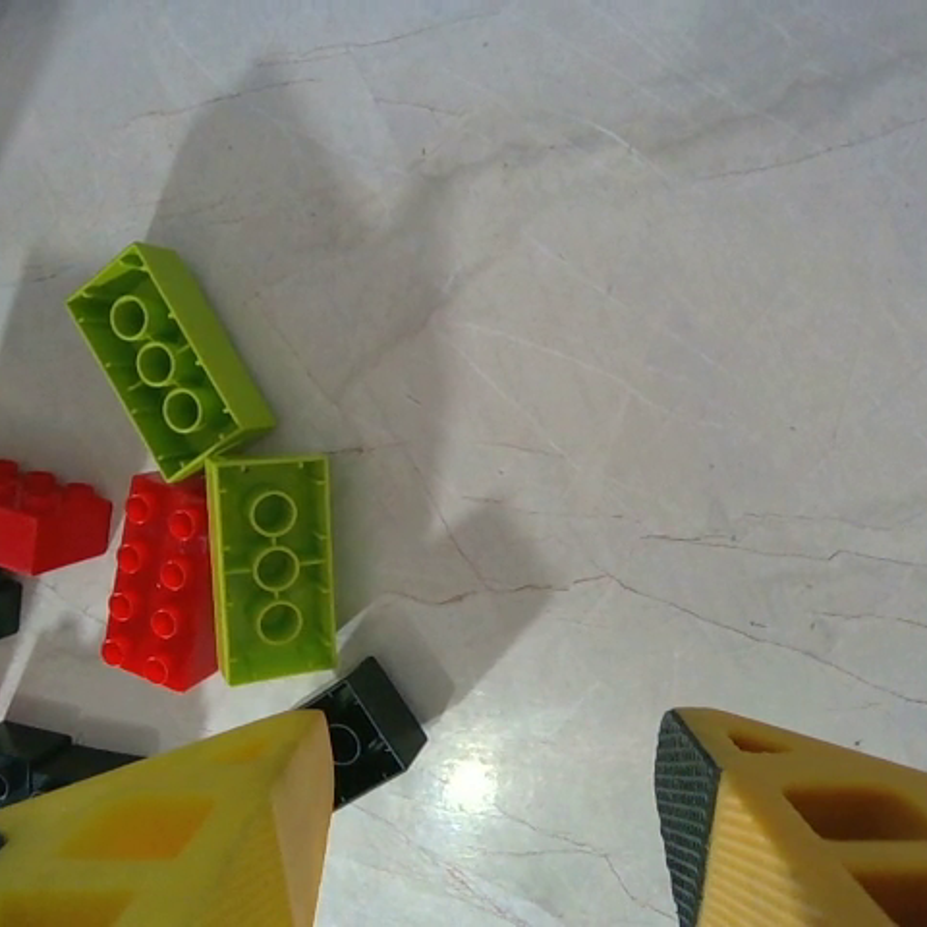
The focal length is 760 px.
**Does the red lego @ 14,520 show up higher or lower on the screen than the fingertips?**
higher

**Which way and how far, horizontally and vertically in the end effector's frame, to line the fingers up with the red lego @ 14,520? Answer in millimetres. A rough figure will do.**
145 to the left, 44 down

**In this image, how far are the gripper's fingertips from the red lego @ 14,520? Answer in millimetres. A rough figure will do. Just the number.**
199

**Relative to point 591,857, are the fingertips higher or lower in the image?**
higher

